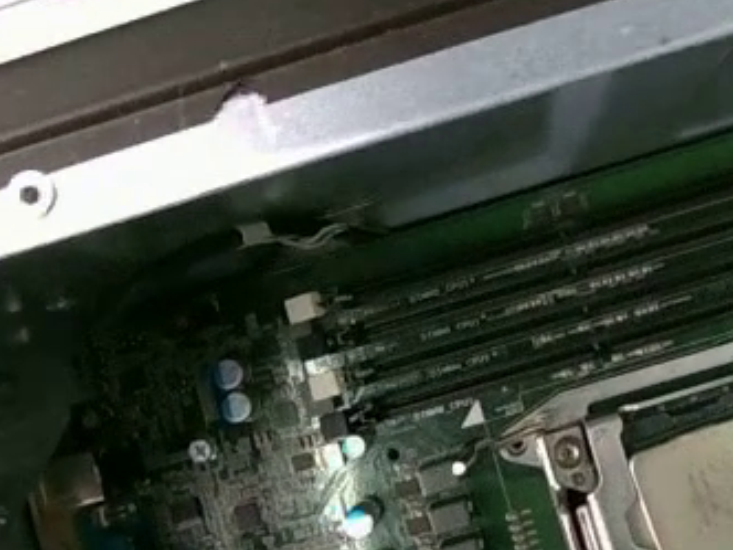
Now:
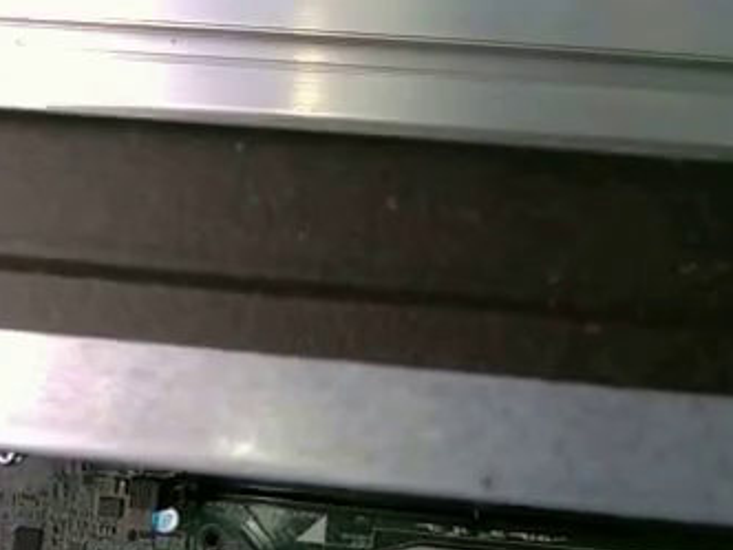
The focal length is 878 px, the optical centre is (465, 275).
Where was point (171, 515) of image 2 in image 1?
[358, 441]
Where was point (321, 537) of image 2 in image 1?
[480, 418]
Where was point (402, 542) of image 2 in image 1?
[545, 395]
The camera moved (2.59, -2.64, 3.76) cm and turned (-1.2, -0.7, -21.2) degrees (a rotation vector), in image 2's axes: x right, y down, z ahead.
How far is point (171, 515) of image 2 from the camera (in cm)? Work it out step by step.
Same point in image 1: (358, 441)
Lens distortion: small
Corrected for the turn = (358, 441) rotated by (1.2, 0.7, 21.2) degrees = (320, 375)
Parallax in x = 320 − 171 = 149 px
Pixels from centre = 320 − 465 = -145 px
Depth = (focal length × move right − pixels from centre × move ahead) ÷ parallax = (878 × 2.59 − (-145) × 3.76) ÷ 149 = (2274.02 − (-545.2)) ÷ 149 = 2819.22 ÷ 149 = 18.9 cm
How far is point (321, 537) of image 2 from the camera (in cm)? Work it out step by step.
Same point in image 1: (480, 418)
Lens distortion: small
Corrected for the turn = (480, 418) rotated by (1.2, 0.7, 21.2) degrees = (441, 397)
Parallax in y = 397 − 537 = -140 px
Pixels from centre = 397 − 275 = 122 px
Depth = (focal length × move down − pixels from centre × move ahead) ÷ parallax = (878 × (-2.64) − 122 × 3.76) ÷ (-140) = (-2317.92 − 458.72) ÷ (-140) = -2776.64 ÷ (-140) = 19.8 cm
